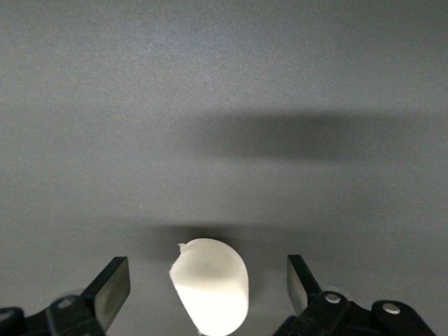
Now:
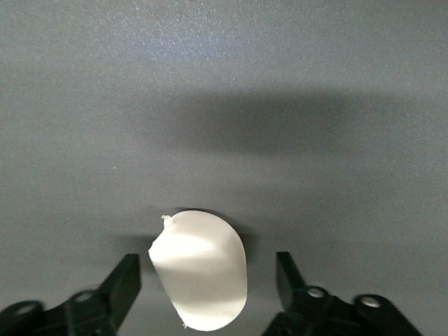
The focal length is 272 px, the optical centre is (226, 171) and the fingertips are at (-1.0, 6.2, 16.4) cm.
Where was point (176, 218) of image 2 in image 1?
[189, 245]
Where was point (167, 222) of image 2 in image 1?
[183, 248]
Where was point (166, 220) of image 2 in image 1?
[181, 247]
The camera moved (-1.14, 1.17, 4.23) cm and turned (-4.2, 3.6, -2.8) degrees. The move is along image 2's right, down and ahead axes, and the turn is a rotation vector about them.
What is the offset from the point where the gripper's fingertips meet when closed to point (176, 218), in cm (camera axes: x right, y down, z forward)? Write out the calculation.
In image 1: (189, 245)
Lens distortion: small
With the camera's turn undone = (189, 245) rotated by (4.2, -3.6, 2.8) degrees = (169, 222)
Disparity in x = 169 - 176 = -7 px, too small to triangulate
Depth ≈ 15.3 cm
Right of the camera = (x - centre x) * depth / focal length = (176 - 226) * 15.3 / 272 = -2.8 cm
Down from the camera = (y - centre y) * depth / focal length = (218 - 171) * 15.3 / 272 = 2.6 cm
Offset = (right, down, depth) - fingertips = (-2.8, 2.6, 15.3) - (-1.0, 6.2, 16.4) = (-1.8, -3.6, -1.1) cm
Would closing now pinch that exact spot? no
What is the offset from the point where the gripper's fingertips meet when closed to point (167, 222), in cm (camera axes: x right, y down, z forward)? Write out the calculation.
In image 1: (183, 248)
Lens distortion: small
With the camera's turn undone = (183, 248) rotated by (4.2, -3.6, 2.8) degrees = (163, 225)
Disparity in x = 163 - 167 = -4 px, too small to triangulate
Depth ≈ 14.9 cm
Right of the camera = (x - centre x) * depth / focal length = (167 - 226) * 14.9 / 272 = -3.2 cm
Down from the camera = (y - centre y) * depth / focal length = (222 - 171) * 14.9 / 272 = 2.8 cm
Offset = (right, down, depth) - fingertips = (-3.2, 2.8, 14.9) - (-1.0, 6.2, 16.4) = (-2.2, -3.4, -1.5) cm
Would closing now pinch that exact spot? no
